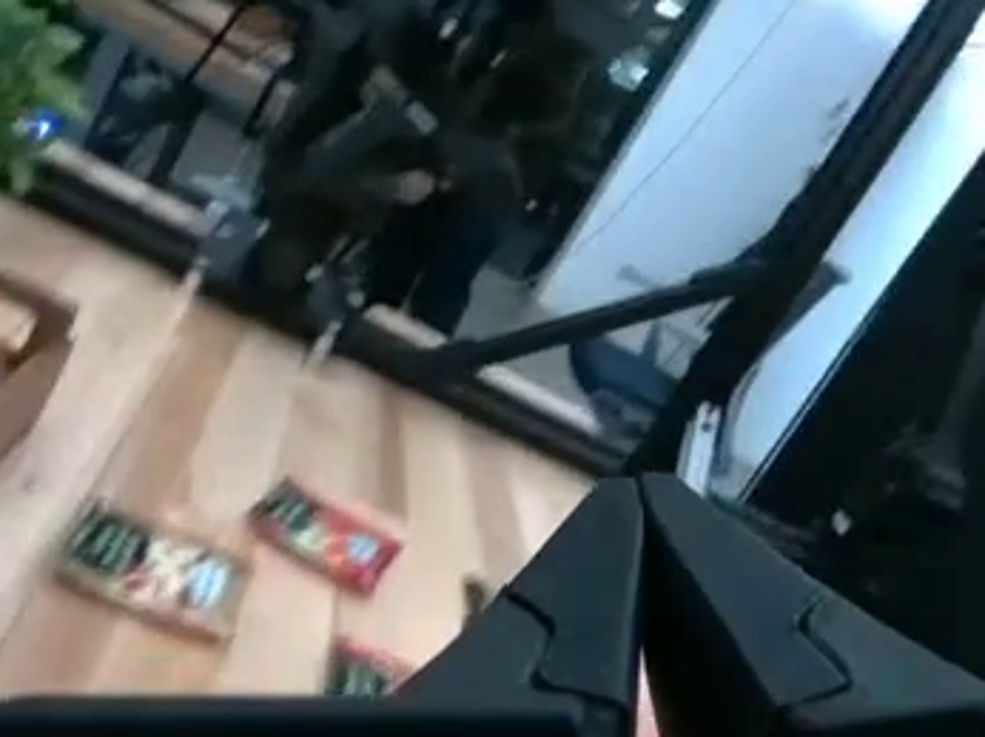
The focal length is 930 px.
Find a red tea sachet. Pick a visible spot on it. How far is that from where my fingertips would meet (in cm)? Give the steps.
Where the fingertips would meet: at (643, 523), depth ≈ 11.0 cm
Red tea sachet: at (328, 536), depth ≈ 49.7 cm
Ahead = object depth - fingertip depth = 49.7 - 11.0 = 38.7 cm
Right of the fingertips ≈ -13.3 cm
Down from the fingertips ≈ 7.5 cm
Distance = √(ahead² + right² + down²) = √(38.7² + (-13.3)² + 7.5²) = 41.6 cm
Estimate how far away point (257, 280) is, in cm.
72.4
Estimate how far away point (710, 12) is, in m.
3.49
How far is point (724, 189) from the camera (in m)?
3.72
